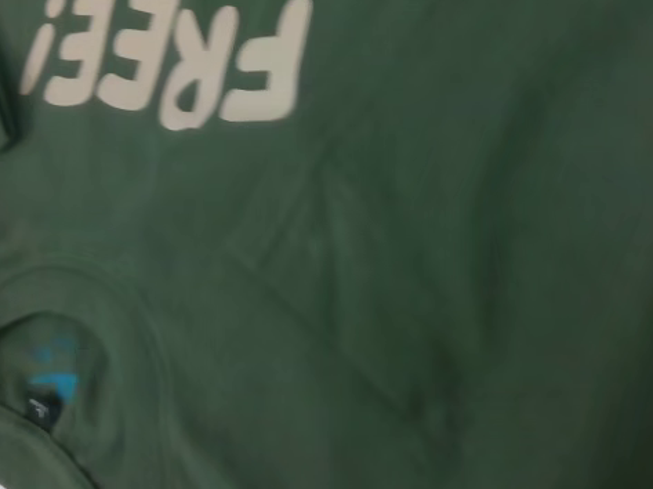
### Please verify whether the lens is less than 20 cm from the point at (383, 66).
no

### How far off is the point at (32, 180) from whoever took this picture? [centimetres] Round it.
approximately 39 cm

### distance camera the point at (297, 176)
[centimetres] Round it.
approximately 29 cm

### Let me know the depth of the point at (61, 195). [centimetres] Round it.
approximately 37 cm

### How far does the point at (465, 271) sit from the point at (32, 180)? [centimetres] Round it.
approximately 23 cm

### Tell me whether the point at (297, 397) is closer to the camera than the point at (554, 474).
no

